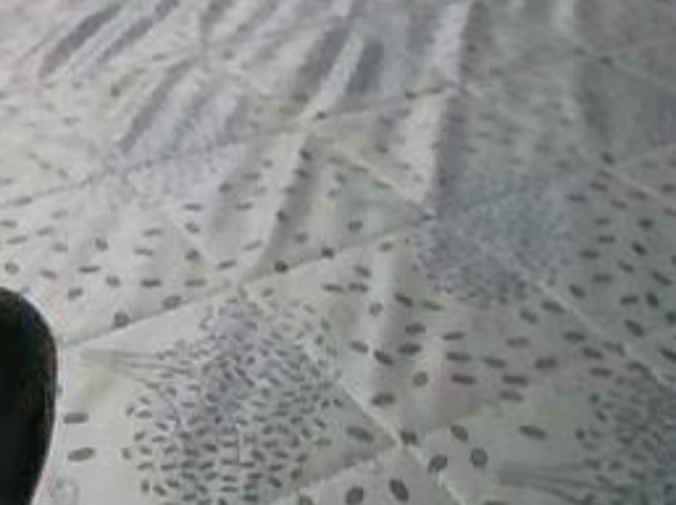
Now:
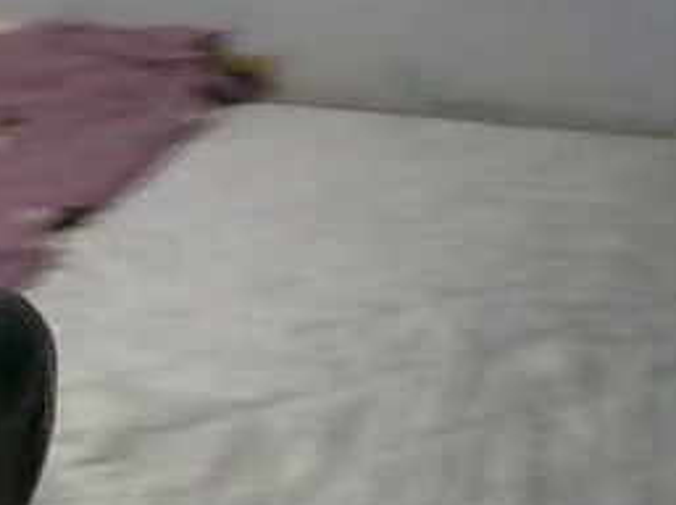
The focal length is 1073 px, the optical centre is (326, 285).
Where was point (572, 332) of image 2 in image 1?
out of view
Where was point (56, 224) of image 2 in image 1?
out of view
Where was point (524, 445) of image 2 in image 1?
out of view
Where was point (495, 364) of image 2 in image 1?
out of view
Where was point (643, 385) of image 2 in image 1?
out of view
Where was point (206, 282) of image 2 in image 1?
out of view
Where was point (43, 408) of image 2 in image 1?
on the gripper
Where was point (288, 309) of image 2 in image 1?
out of view
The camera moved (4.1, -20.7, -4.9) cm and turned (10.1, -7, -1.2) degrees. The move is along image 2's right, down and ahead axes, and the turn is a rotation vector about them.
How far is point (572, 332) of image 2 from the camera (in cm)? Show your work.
Match in image 1: out of view, so can't triangulate
Depth ≈ 94.2 cm
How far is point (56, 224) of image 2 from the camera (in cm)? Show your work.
Match in image 1: out of view, so can't triangulate
Depth ≈ 114.4 cm
